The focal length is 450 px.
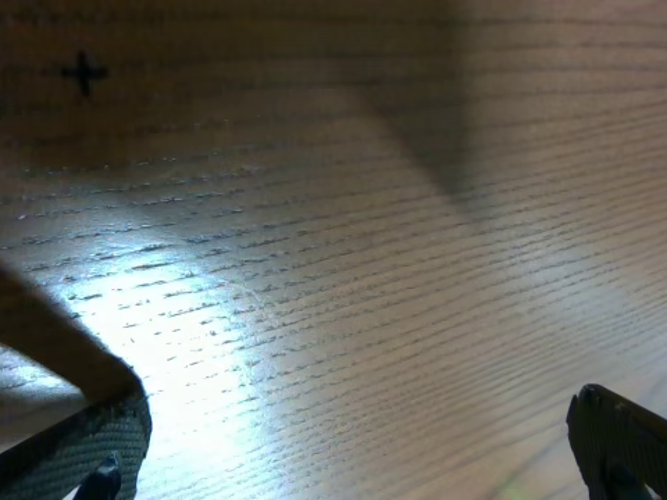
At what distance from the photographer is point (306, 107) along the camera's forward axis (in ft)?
0.283

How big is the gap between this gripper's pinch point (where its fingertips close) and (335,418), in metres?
0.038

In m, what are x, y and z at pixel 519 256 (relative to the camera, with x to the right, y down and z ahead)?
(0.057, 0.002, 0.136)

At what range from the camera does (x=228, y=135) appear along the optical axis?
82 mm

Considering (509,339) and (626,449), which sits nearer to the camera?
(626,449)

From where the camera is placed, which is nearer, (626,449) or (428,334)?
(626,449)

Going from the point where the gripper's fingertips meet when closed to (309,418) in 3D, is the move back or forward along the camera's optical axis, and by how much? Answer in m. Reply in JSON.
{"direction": "forward", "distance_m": 0.030}

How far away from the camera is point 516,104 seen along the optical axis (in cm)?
10.9

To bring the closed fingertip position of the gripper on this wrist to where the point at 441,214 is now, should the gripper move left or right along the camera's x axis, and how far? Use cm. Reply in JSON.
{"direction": "right", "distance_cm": 2.3}

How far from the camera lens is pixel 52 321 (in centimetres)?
8.3

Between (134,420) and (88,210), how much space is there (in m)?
0.044

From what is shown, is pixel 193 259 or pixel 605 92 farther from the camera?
pixel 605 92

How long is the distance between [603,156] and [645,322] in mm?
113

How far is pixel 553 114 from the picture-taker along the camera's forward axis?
0.381ft

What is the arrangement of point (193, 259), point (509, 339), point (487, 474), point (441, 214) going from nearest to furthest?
point (193, 259) → point (441, 214) → point (509, 339) → point (487, 474)

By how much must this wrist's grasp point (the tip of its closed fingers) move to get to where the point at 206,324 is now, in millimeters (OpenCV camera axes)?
(-32, -18, 2)

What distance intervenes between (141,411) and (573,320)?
0.152 metres

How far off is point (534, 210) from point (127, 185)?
0.107 meters

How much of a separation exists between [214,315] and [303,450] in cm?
5.7

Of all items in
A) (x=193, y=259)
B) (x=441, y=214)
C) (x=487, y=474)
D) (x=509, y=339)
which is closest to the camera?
(x=193, y=259)

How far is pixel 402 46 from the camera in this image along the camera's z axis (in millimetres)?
89

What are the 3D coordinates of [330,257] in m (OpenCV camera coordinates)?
(-0.001, 0.002, 0.104)

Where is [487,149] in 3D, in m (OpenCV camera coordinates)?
(0.039, -0.025, 0.111)

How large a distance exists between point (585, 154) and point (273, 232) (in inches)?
3.83

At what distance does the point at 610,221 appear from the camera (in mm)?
151

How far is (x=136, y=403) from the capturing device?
3.72 inches

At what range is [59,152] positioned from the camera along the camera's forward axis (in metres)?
0.072
